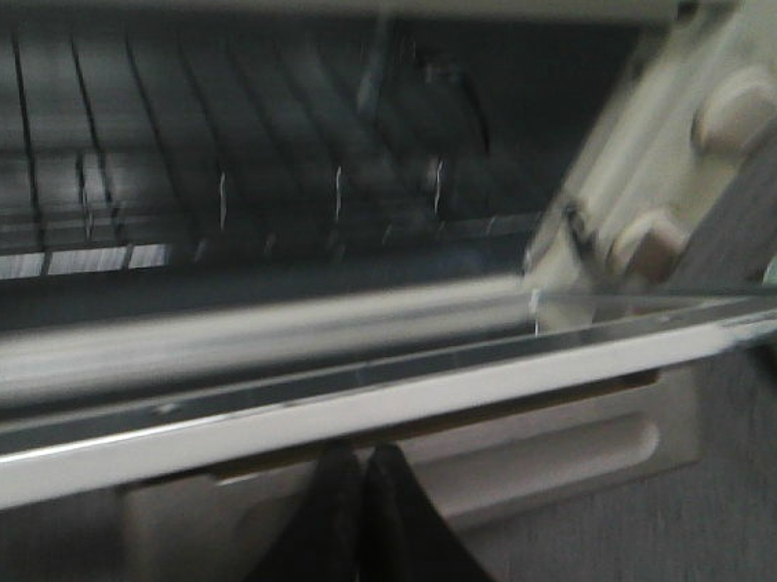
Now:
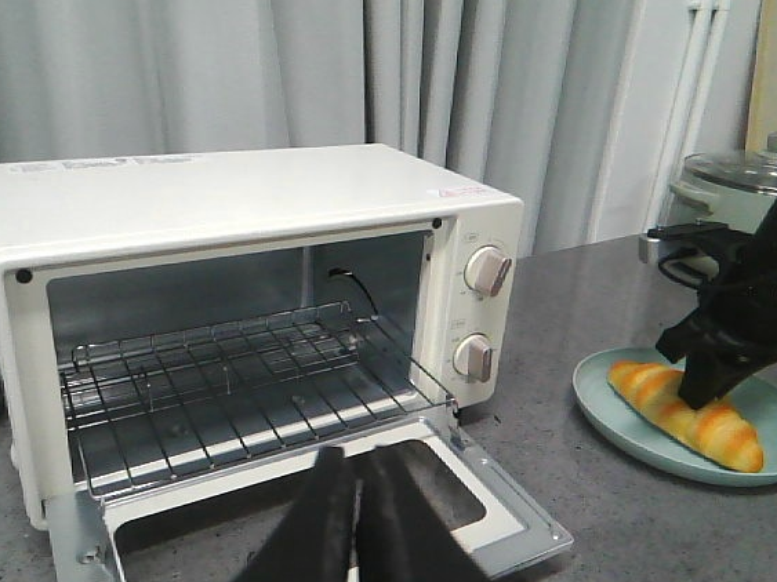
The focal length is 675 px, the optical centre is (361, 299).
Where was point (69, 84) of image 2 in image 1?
out of view
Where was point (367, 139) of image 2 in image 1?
out of view
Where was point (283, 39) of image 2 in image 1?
out of view
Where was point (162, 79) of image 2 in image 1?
out of view
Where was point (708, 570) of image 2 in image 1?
out of view
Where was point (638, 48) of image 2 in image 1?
out of view
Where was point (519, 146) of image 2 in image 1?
out of view
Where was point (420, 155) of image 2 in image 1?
out of view
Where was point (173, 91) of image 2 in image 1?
out of view
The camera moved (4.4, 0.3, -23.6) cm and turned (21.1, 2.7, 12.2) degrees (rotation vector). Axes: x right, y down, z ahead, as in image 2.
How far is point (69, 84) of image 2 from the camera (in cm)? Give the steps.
Same point in image 1: out of view, so can't triangulate
Estimated depth ≈ 59.4 cm
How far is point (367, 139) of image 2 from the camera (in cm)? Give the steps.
Same point in image 1: out of view, so can't triangulate
Estimated depth ≈ 78.8 cm
